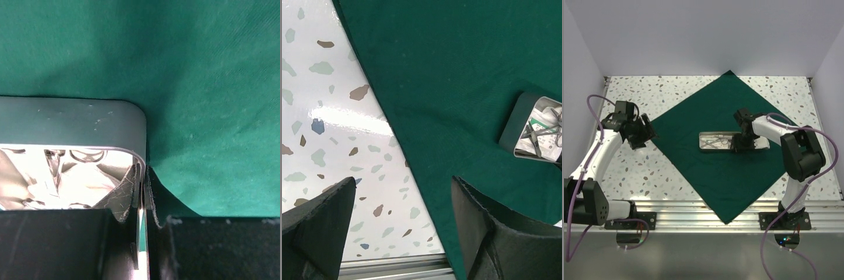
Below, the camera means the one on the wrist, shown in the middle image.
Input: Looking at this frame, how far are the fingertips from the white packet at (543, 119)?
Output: approximately 11 inches
